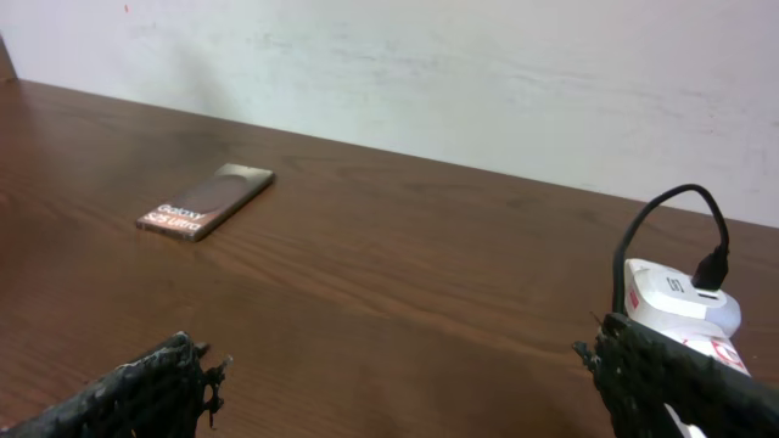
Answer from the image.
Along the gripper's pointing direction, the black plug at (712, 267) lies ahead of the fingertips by 17.9 centimetres.
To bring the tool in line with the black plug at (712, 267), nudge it right.
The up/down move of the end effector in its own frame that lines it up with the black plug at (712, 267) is 8.3 centimetres down.
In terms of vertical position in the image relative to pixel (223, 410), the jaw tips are further up.
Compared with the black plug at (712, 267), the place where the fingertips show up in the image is lower.
